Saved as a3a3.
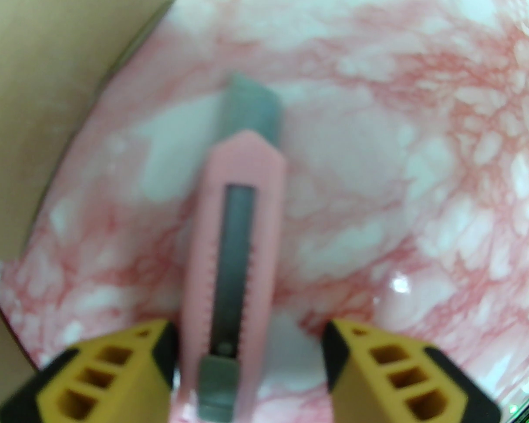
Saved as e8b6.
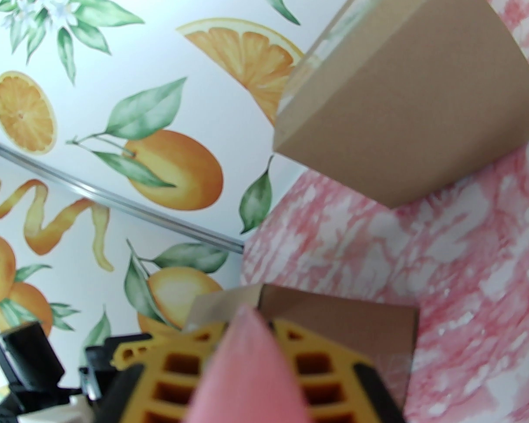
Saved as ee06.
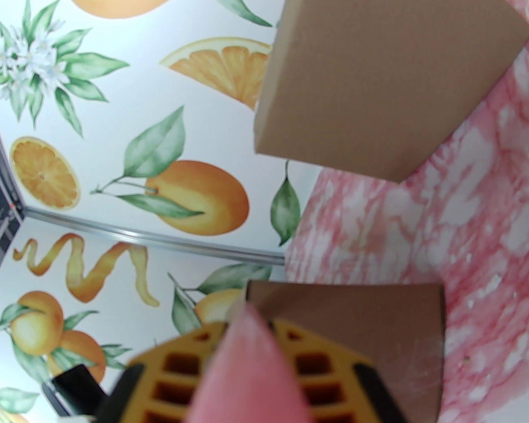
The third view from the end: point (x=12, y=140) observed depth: 6 cm
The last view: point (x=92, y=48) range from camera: 42 cm
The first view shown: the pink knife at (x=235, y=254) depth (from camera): 8 cm
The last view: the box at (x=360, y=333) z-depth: 18 cm
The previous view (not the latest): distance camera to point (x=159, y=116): 58 cm
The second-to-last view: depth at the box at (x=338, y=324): 20 cm
